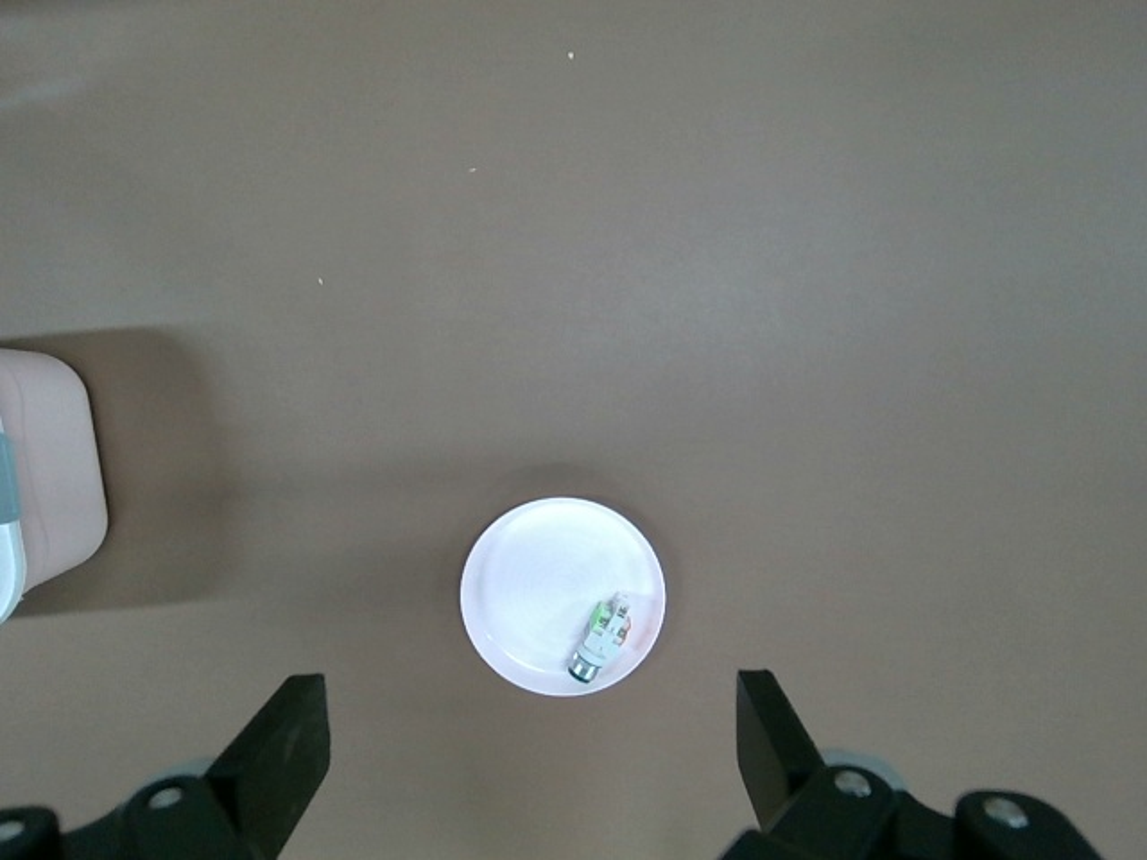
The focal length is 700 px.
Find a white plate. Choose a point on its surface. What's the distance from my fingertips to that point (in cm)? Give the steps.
Where the fingertips would meet: at (531, 685), depth ≈ 16.4 cm
White plate: at (556, 556), depth ≈ 63.2 cm
Forward = object depth - fingertip depth = 63.2 - 16.4 = 46.8 cm
Right of the fingertips ≈ -0.8 cm
Down from the fingertips ≈ 5.3 cm
Distance = √(forward² + right² + down²) = √(46.8² + (-0.8)² + 5.3²) = 47.1 cm
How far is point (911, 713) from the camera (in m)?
0.65
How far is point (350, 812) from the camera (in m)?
0.67
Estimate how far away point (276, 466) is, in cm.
63.3
